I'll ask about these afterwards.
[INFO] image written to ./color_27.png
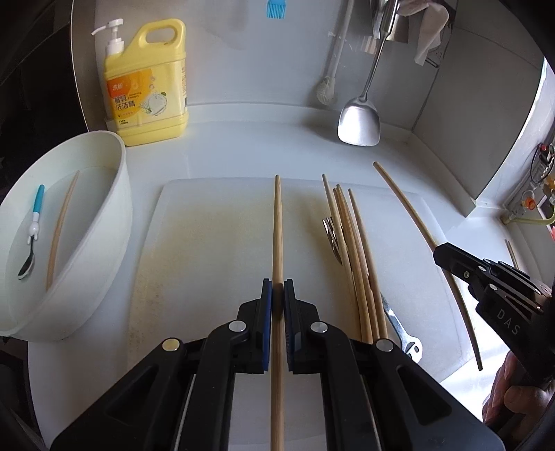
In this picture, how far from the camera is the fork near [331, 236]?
207 millimetres
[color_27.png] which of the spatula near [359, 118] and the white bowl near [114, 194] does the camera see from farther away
The spatula
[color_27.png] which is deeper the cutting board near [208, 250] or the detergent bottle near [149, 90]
The detergent bottle
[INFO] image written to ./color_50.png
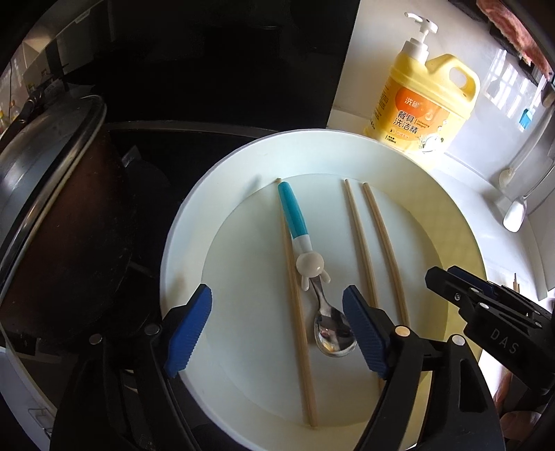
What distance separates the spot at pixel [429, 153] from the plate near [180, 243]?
345 millimetres
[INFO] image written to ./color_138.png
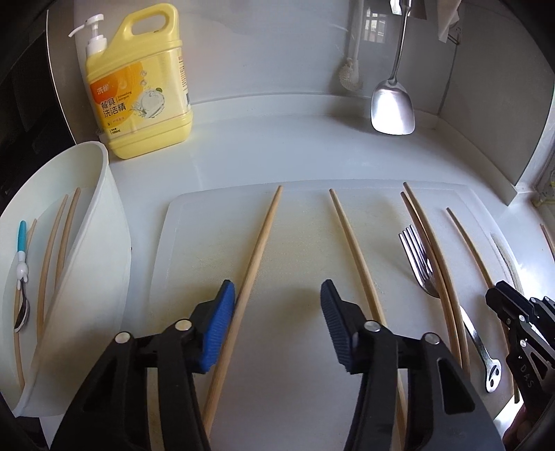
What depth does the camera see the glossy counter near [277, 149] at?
249 millimetres
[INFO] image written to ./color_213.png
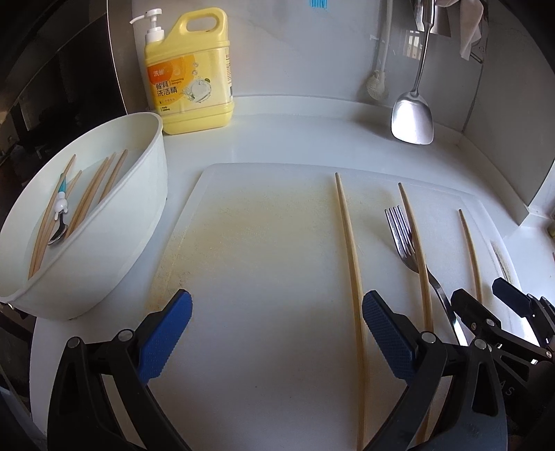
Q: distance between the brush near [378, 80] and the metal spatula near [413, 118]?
97 millimetres
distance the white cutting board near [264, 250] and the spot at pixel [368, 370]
111 millimetres
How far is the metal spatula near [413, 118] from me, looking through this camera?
276 millimetres
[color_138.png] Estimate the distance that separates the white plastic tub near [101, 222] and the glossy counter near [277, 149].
211 millimetres
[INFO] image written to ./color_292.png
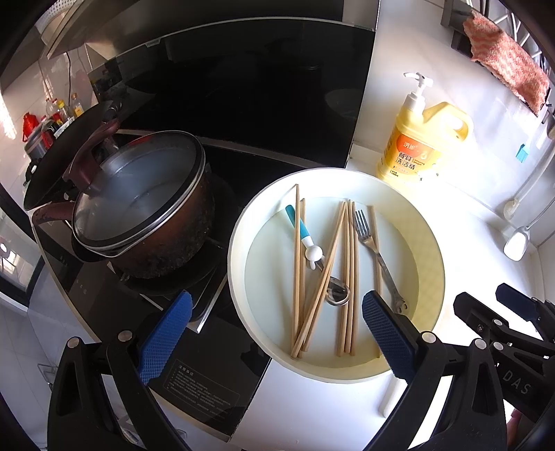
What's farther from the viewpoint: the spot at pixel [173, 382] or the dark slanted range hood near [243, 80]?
The dark slanted range hood near [243, 80]
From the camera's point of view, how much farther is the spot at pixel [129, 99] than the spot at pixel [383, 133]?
58 millimetres
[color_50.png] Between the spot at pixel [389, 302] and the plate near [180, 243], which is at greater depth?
The spot at pixel [389, 302]
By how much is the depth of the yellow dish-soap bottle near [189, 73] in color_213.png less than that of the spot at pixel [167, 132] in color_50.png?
66 millimetres
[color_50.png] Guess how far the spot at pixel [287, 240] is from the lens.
191 millimetres
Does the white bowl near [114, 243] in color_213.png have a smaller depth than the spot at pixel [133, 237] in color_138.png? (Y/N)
Y
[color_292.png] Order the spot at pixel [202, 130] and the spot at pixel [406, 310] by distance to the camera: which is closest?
The spot at pixel [406, 310]
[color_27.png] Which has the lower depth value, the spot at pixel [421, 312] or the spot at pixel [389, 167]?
The spot at pixel [421, 312]
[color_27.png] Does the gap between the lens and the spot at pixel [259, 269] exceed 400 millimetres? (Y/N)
N
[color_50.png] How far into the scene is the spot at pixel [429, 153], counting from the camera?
251 millimetres
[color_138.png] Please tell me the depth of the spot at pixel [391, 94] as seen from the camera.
249 millimetres
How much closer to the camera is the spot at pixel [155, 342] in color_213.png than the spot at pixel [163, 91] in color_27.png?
174 millimetres
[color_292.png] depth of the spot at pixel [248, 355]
243 millimetres
